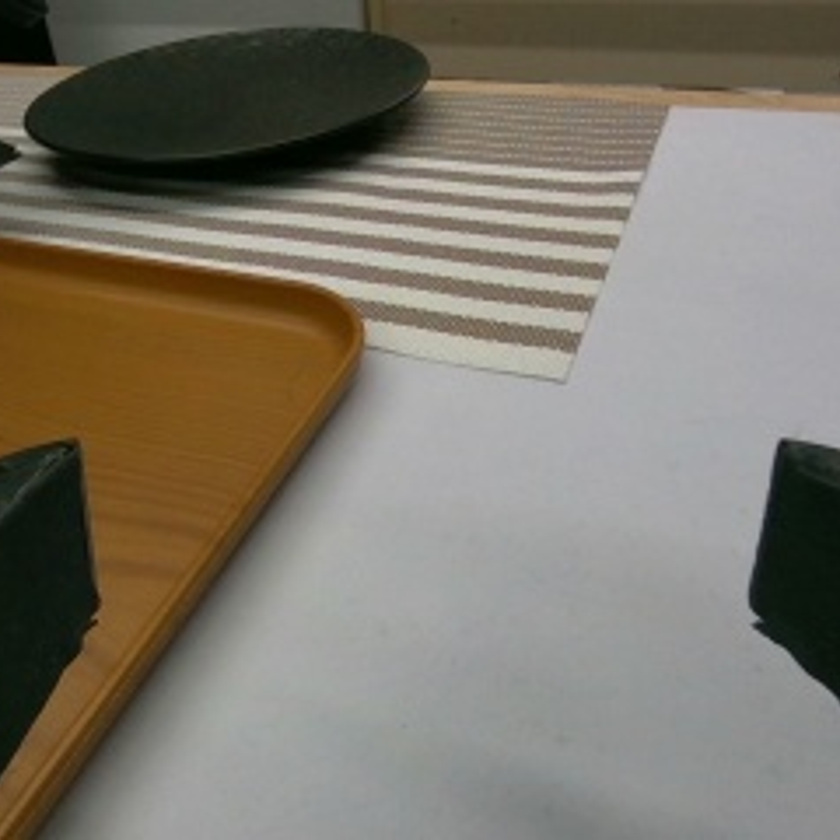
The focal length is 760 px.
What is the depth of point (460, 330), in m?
0.24
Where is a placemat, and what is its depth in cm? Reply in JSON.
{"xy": [449, 218], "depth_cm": 30.2}
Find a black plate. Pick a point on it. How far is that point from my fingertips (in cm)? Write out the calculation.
Where the fingertips would meet: pixel (412, 463), depth: about 11.2 cm
Black plate: pixel (222, 96), depth: about 42.1 cm
Ahead = object depth - fingertip depth = 42.1 - 11.2 = 30.9 cm
Right of the fingertips: about -8.1 cm
Down from the fingertips: about -18.6 cm
Straight-line distance = sqrt(ahead^2 + right^2 + down^2) = sqrt(30.9^2 + (-8.1)^2 + (-18.6)^2) = 37.0 cm
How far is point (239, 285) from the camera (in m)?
0.25
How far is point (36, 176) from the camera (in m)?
0.38
